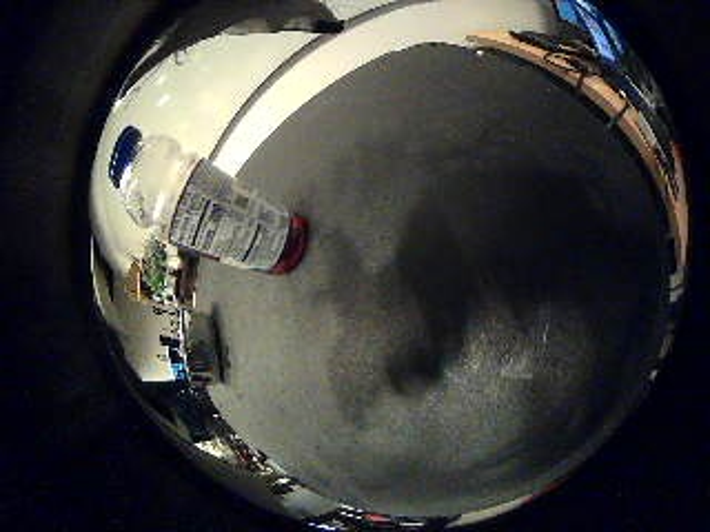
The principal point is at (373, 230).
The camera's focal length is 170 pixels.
Input: Could you estimate how much farther the point at [331, 320] is from the camera than the point at [526, 242]? Give it in m.
Output: 0.032
Input: Tell me how far into the scene the point at [249, 287] sits, measured from the camera. Give it in m.
Output: 0.179
Input: Is the point at [438, 311] less than 0.2 m away from where the picture was taken? (Y/N)
Output: Y
Input: More than 0.055 m between the camera and the point at [520, 207]? (Y/N)
Output: Y
Input: which is deeper the point at [300, 220] or the point at [511, 198]
Output: point at [300, 220]
Input: The point at [300, 220] is how far from the point at [526, 242]? Give it in m.
Output: 0.191
Input: what's the real distance the point at [520, 207] to the point at [249, 287]
Give it in m.
Output: 0.306
